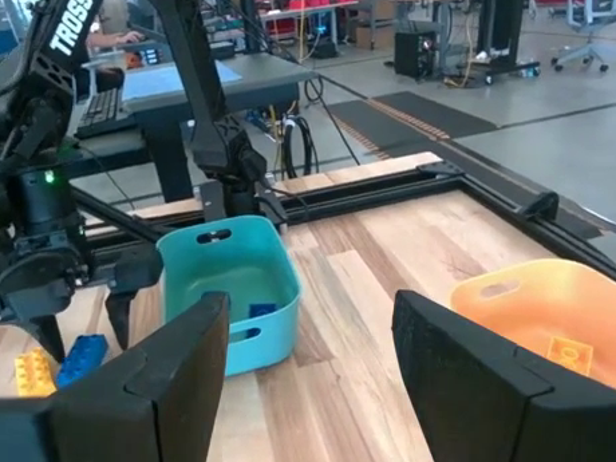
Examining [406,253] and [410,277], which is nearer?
[410,277]

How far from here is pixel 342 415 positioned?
0.39 metres

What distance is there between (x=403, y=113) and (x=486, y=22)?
1490 millimetres

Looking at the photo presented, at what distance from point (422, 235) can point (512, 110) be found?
146.74 inches

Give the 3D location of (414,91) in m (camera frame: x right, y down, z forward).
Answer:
(1.108, -1.464, 4.685)

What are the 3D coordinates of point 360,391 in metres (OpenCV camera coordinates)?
(0.049, 0.152, 0.414)

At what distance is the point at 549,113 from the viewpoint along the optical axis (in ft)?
12.29

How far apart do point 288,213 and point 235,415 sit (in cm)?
37.0

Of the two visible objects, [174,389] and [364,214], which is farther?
[364,214]

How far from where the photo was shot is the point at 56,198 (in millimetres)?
373

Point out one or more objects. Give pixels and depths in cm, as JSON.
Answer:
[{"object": "yellow block", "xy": [34, 372], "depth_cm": 42.7}, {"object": "blue block", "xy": [85, 355], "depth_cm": 41.8}]

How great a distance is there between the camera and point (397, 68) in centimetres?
537.6

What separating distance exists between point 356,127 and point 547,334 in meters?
3.55

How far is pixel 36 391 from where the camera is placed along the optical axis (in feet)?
1.35

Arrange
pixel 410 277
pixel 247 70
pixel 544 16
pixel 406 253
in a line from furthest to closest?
pixel 544 16, pixel 247 70, pixel 406 253, pixel 410 277

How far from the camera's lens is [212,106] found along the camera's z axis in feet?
1.86

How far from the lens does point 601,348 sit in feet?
1.36

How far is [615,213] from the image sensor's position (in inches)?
91.57
